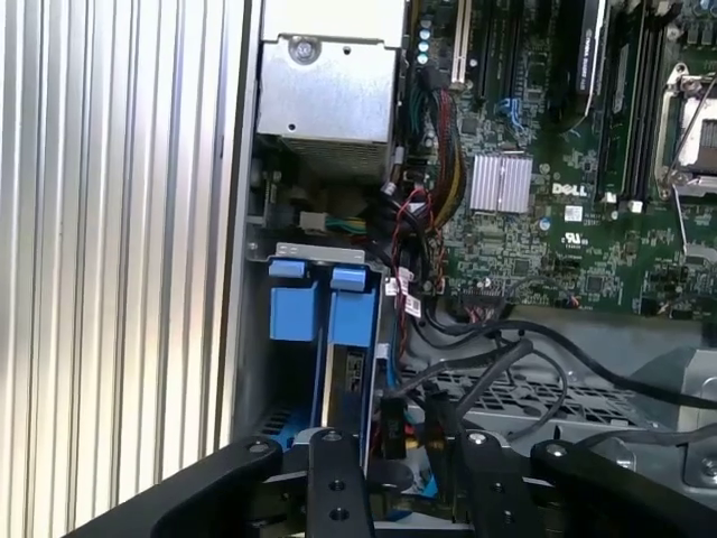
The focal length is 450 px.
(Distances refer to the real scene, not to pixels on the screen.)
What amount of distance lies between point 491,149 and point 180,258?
0.270 m

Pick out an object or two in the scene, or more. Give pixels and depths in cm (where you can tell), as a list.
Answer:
- disk (350, 376): 22.7 cm
- black wire connector (392, 424)

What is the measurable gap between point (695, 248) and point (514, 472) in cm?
33.8

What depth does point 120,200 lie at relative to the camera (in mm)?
378

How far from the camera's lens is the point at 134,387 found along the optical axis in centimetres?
38.6

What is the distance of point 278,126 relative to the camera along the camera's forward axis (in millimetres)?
208

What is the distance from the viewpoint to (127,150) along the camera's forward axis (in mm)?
377

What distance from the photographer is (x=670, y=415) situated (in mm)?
274

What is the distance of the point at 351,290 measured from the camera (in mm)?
220

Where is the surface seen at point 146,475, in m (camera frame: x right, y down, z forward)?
(-0.187, 0.177, 0.388)

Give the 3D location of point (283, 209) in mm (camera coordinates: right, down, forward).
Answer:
(-39, -35, 237)

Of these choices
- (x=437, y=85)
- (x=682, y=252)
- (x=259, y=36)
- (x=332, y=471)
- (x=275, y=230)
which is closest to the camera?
(x=332, y=471)

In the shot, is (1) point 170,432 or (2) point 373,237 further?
(1) point 170,432

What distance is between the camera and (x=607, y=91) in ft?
1.083

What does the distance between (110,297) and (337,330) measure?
0.262m

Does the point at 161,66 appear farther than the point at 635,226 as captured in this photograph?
Yes

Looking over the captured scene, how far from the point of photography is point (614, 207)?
341mm

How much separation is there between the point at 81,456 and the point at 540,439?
15.03 inches
